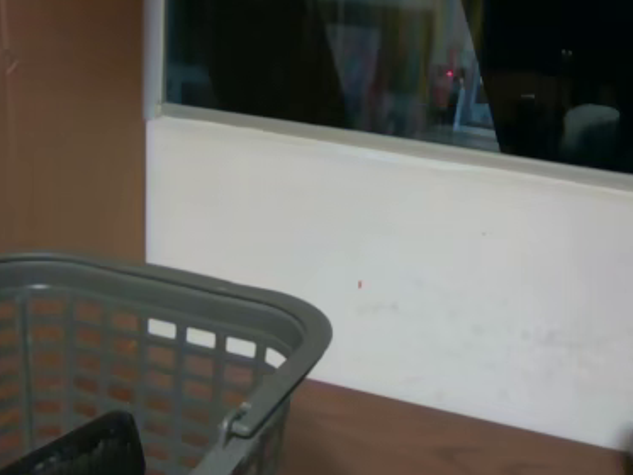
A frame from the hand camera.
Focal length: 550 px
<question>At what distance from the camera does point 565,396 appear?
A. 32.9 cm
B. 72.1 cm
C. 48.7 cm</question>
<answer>B.</answer>
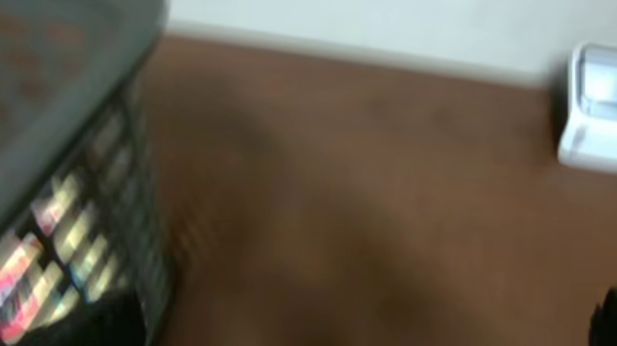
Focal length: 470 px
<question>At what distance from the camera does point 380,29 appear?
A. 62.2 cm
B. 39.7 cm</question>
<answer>A.</answer>
